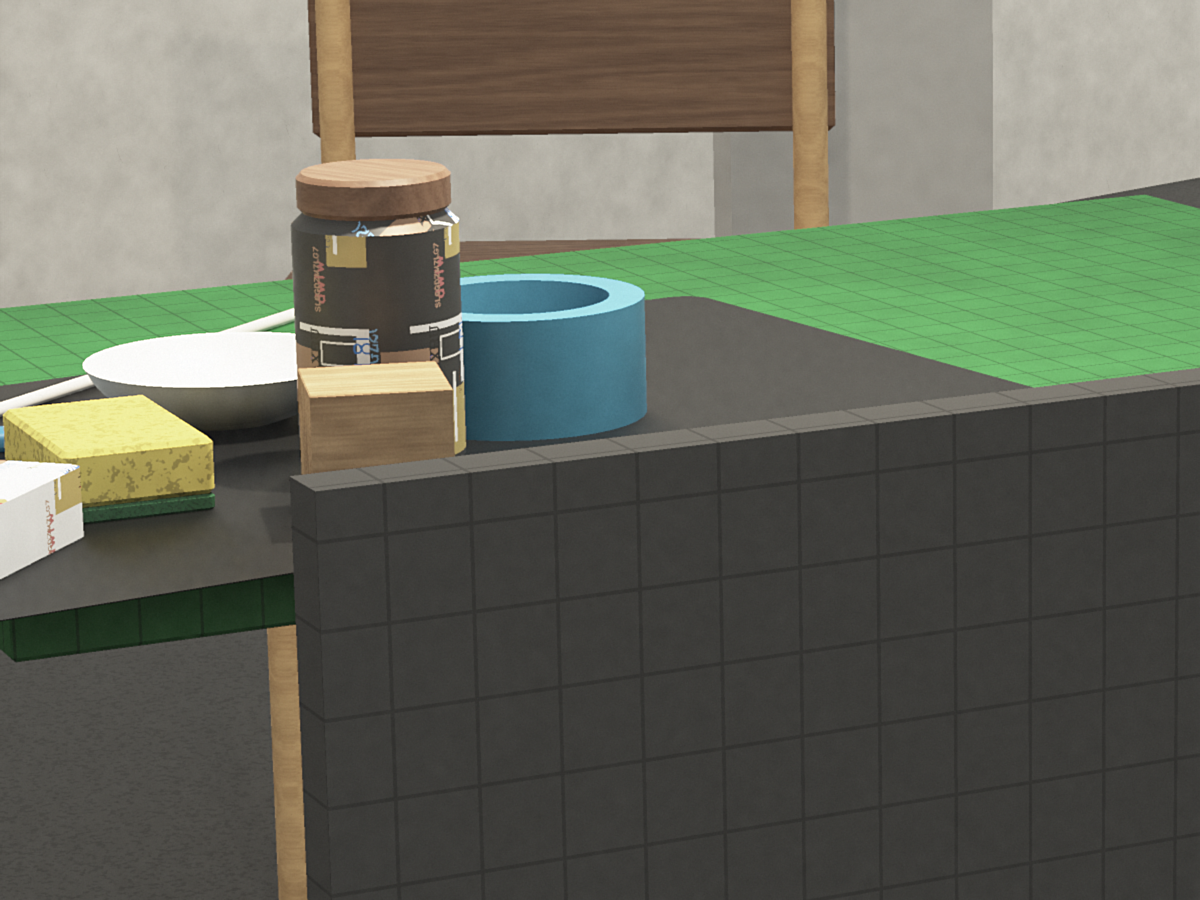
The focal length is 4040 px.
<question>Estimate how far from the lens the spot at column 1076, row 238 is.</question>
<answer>Looks like 6.6 feet.</answer>
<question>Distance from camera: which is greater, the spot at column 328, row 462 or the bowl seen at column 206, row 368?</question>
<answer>The bowl seen at column 206, row 368 is more distant.</answer>
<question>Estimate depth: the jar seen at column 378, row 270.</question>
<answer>Its depth is about 4.9 feet.</answer>
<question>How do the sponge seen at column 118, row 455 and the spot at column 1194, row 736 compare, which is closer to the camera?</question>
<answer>That's the spot at column 1194, row 736.</answer>
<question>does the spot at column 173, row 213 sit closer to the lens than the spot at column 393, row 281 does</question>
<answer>No</answer>
